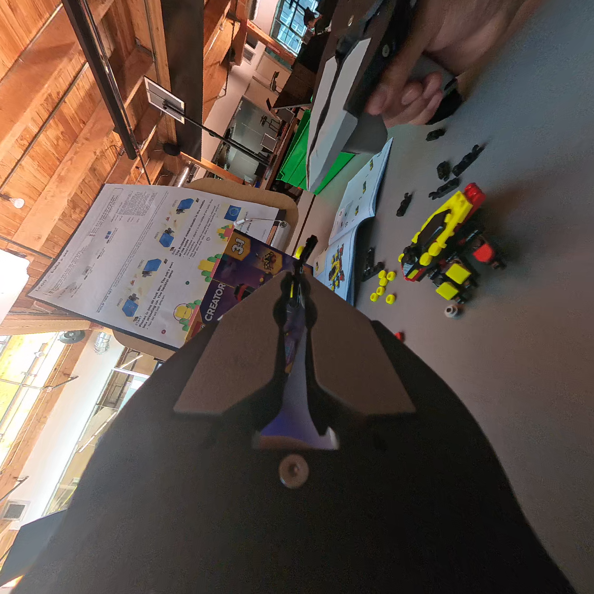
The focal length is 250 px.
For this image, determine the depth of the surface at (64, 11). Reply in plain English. Close to 274 centimeters.
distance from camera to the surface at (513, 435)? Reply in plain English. The camera is 10 centimeters from the surface at (513, 435).
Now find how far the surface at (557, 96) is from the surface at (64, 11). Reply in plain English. 481 centimeters
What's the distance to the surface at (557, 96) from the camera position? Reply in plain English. 15 centimeters from the camera.
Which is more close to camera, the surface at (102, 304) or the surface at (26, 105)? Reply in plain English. Closer: the surface at (102, 304)
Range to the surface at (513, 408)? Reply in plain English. I'd estimate 11 centimeters.
